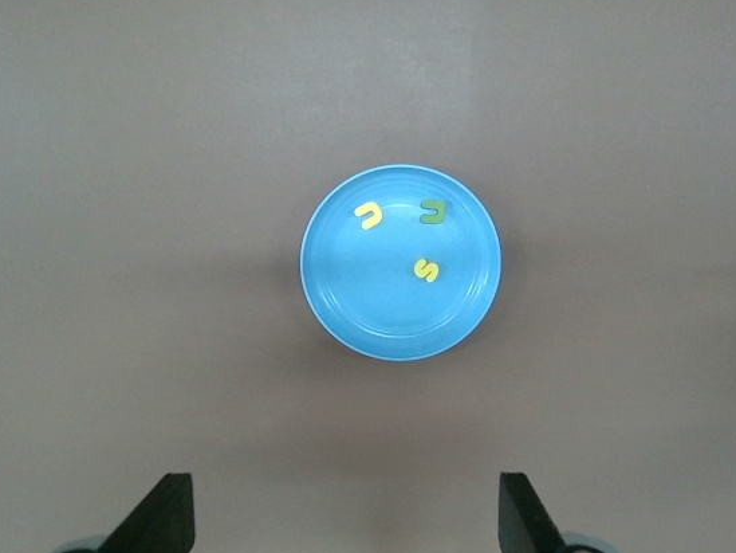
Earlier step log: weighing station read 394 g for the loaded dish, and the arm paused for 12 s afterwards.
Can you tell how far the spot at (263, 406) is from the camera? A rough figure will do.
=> 23 inches
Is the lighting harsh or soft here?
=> Soft and fairly dim
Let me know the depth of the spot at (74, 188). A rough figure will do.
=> 21 inches
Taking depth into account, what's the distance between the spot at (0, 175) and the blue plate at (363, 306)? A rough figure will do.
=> 15 inches
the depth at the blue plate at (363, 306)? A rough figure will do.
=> 21 inches
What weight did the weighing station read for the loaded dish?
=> 394 g
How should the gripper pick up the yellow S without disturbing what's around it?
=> Pinch it gently by its edges from above
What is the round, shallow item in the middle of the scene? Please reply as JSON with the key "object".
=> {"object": "plate"}
